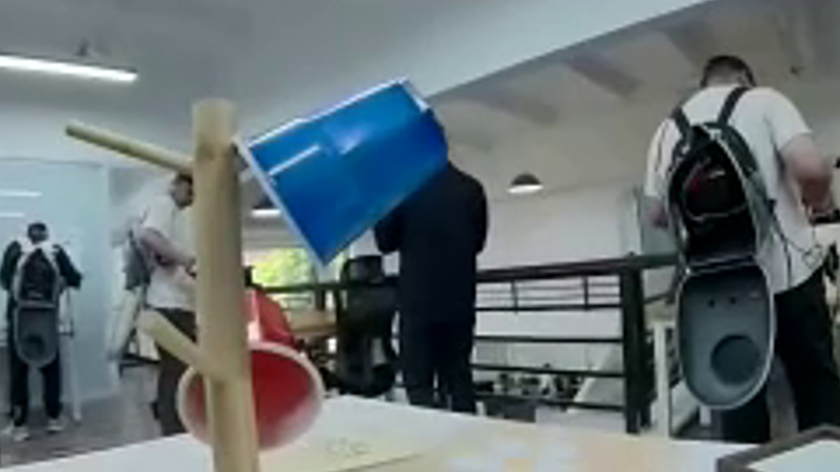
Lengthwise, the tapered blue cup seen at (348, 169) comes in at around 0.080 metres.
The width across the tapered blue cup seen at (348, 169) works out to 0.053 metres.
